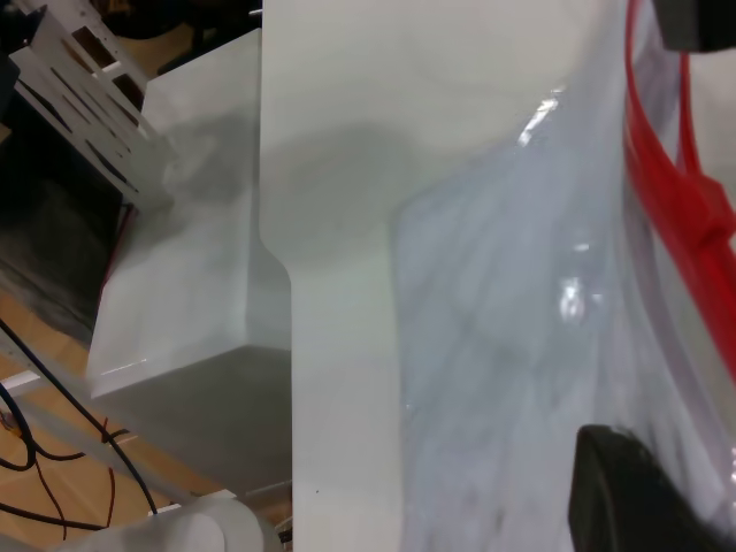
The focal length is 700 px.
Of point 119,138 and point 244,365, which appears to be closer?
point 244,365

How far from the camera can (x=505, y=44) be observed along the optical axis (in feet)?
1.495

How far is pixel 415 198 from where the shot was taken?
1.367 ft

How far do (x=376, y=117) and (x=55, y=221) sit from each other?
811mm

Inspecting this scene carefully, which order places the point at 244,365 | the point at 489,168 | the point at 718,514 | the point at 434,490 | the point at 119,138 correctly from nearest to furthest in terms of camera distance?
the point at 718,514, the point at 434,490, the point at 489,168, the point at 244,365, the point at 119,138

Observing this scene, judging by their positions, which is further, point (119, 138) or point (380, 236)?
point (119, 138)

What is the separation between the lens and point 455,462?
31.0 centimetres

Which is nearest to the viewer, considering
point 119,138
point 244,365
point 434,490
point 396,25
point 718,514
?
point 718,514

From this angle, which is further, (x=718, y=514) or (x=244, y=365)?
(x=244, y=365)

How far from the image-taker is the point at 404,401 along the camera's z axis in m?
0.341

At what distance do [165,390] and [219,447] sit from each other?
0.220 meters

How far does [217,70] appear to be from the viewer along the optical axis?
1.391 metres

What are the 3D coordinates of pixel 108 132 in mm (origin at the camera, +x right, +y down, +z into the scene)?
(-402, -237, 1120)

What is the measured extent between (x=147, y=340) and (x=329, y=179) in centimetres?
62.9

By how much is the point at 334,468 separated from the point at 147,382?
696 millimetres

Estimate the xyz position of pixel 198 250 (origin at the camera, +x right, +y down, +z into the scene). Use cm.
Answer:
(-24.9, -4.9, 106.8)

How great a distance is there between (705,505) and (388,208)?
1.058 feet

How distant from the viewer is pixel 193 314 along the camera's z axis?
0.986 meters

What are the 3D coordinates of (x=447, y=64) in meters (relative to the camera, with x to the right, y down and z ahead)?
(0.058, -0.146, 0.473)

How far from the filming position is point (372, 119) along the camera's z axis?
18.92 inches

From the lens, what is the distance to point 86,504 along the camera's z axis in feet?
5.260

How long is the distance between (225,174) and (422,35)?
27.65 inches

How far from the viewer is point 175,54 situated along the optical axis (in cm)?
231.1
